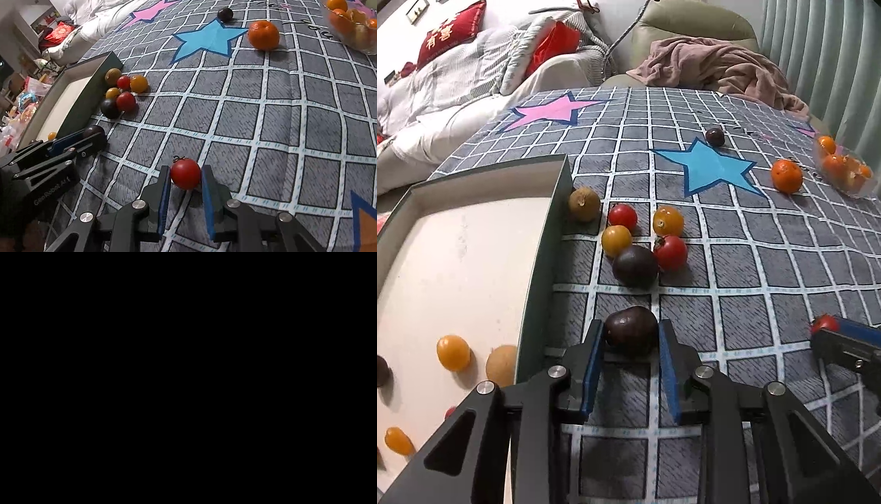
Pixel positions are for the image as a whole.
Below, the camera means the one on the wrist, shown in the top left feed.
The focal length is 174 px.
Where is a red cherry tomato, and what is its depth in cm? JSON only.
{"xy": [185, 174], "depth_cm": 10.8}
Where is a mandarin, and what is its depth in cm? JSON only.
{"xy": [263, 31], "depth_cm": 15.6}
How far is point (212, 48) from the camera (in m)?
0.211
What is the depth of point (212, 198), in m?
0.080
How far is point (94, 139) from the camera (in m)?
0.168
